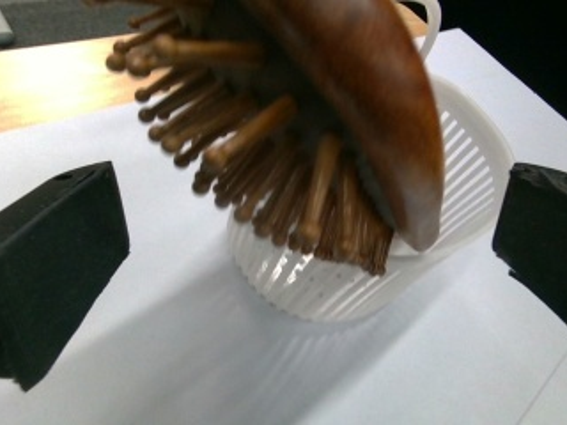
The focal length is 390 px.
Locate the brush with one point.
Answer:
(349,115)

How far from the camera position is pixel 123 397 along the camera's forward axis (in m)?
0.171

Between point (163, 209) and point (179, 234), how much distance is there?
0.019 meters

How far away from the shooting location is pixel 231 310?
0.678ft

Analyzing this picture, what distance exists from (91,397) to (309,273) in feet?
0.361

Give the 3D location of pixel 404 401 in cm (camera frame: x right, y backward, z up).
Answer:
(6.5, -20.6, -10.2)

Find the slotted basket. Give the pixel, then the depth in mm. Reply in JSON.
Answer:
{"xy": [458, 176], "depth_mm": 221}

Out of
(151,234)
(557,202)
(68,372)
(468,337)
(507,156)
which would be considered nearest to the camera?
(557,202)

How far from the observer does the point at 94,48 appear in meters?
0.305

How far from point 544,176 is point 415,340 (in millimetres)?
172

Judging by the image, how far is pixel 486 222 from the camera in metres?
0.162

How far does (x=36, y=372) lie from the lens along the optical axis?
2.50 inches

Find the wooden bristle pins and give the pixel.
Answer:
[261, 149]

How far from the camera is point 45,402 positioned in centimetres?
16.2

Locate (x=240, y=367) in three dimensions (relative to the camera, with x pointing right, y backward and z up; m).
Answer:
(-0.022, -0.192, -0.077)

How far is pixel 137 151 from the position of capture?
9.70 inches

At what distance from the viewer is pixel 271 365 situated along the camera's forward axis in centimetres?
19.7

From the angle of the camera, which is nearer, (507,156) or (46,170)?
(507,156)

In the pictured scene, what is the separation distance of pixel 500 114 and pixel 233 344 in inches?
14.38

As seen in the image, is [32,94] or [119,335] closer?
[119,335]
